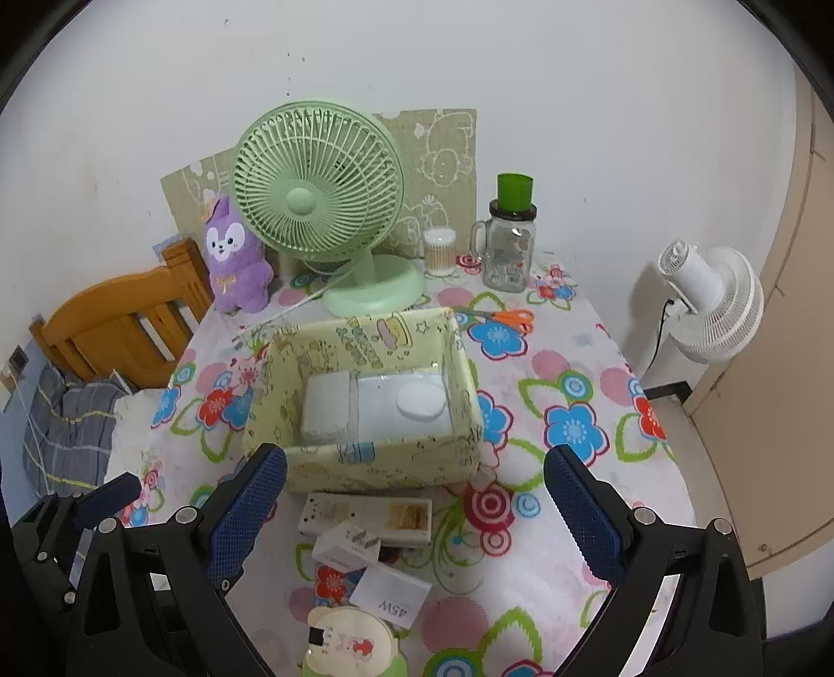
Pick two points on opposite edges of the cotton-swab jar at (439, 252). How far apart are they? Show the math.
Actual size ≈ 8.6 cm
Edge pixels: (439, 226), (439, 276)
Size in pixels = 276 - 226 = 50 px
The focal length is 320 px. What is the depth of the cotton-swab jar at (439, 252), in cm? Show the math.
Depth = focal length * actual size / size in pixels = 320 * 8.6 / 50 = 55.0 cm
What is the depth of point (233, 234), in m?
0.45
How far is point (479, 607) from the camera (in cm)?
20.9
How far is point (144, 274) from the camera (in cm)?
51.3
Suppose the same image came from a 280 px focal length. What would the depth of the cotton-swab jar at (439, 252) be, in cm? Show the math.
Depth = focal length * actual size / size in pixels = 280 * 8.6 / 50 = 48.2 cm
